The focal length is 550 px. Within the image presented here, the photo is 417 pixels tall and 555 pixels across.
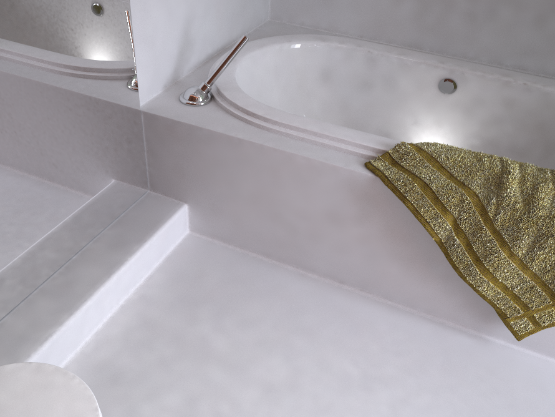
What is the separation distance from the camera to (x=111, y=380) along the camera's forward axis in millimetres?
1506

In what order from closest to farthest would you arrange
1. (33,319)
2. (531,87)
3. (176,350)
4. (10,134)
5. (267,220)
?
(10,134) → (33,319) → (176,350) → (267,220) → (531,87)

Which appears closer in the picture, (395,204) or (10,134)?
(10,134)

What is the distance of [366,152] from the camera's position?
5.43 ft

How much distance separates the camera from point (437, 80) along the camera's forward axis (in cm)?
223

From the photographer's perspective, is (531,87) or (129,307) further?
(531,87)

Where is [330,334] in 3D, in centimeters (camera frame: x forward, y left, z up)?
(169, -16, -38)

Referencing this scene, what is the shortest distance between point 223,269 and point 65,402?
3.14 feet

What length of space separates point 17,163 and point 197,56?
92cm

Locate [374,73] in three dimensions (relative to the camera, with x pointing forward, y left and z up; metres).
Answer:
(2.32, -0.40, 0.56)

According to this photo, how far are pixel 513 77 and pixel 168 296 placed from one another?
1.51 metres

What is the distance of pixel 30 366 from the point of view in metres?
1.01

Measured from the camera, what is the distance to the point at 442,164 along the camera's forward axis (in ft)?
5.14

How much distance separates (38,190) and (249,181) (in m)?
0.64

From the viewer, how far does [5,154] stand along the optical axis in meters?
1.33

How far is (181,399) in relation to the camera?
1.47 m

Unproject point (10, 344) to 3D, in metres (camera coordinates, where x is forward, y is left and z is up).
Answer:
(1.43, 0.70, -0.36)

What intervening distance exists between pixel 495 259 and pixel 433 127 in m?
0.95

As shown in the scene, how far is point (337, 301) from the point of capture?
180cm

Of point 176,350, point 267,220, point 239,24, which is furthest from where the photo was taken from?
point 239,24

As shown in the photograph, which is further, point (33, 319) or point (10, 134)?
point (33, 319)

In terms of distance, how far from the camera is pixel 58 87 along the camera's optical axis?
143 centimetres

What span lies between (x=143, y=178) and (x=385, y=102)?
107cm
